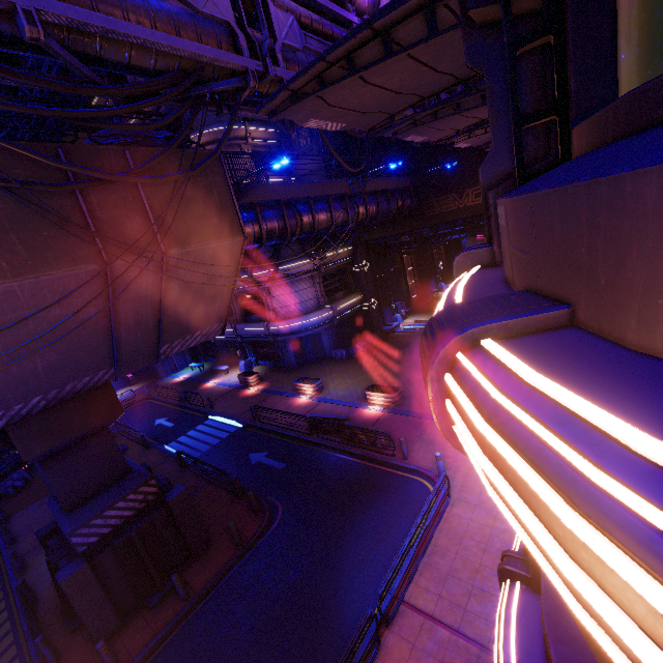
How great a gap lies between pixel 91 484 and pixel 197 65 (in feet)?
40.9

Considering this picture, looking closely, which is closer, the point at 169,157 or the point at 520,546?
the point at 520,546

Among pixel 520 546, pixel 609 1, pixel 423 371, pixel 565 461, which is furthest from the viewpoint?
pixel 520 546

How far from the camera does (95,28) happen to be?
16.8 ft

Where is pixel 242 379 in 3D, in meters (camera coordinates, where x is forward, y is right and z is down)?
(28.84, -7.71, 4.19)

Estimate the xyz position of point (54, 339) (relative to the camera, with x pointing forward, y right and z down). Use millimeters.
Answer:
(8422, -7040, 197)

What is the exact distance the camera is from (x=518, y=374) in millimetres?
1320

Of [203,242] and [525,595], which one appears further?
[203,242]

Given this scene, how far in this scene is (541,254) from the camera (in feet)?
5.89

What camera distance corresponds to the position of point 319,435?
60.0 ft

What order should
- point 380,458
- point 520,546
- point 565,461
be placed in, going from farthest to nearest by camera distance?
point 380,458
point 520,546
point 565,461

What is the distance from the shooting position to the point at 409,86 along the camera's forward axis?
6879 millimetres

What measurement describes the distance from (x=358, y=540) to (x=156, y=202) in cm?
1268

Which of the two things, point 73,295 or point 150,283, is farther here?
point 150,283

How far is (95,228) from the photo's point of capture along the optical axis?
7934 millimetres

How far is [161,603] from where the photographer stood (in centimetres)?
1117

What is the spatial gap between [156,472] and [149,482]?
8.30 metres

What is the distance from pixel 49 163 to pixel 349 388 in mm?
19964

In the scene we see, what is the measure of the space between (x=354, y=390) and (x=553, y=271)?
21.5 m

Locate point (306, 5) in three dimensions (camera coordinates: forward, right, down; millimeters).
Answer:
(9828, -752, -9659)

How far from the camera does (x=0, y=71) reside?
491 centimetres

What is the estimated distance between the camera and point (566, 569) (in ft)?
2.92

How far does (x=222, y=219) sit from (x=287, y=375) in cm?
1956
